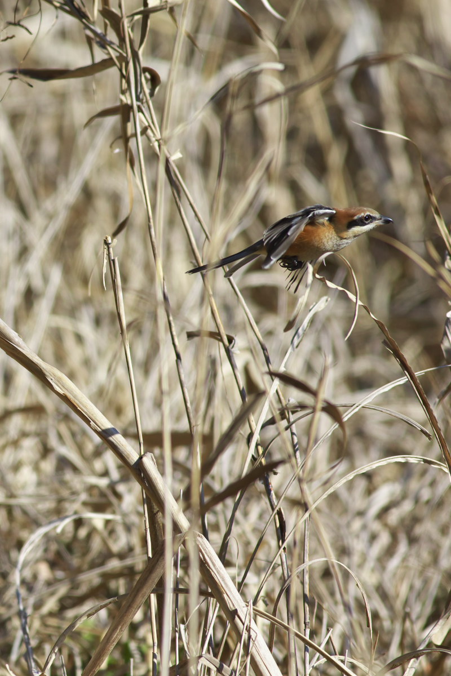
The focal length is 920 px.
Prompt: how long is the small bird at (303, 239) actually, not in the image
Response: Best guess, 186 mm.

Prompt: Ignore everything else; how wide is the small bird at (303, 239)?
Response: Best guess: 44 mm.

Prompt: Find the true width of the dry grass blade at (63, 71).
Response: I'd put it at 10 mm.

Prompt: how far away is the small bird at (303, 239) from the camera in this shot
Response: Roughly 821 mm.

Prompt: From the dry grass blade at (63, 71), how far is the small bird at (303, 239)?
Response: Best guess: 289 mm.

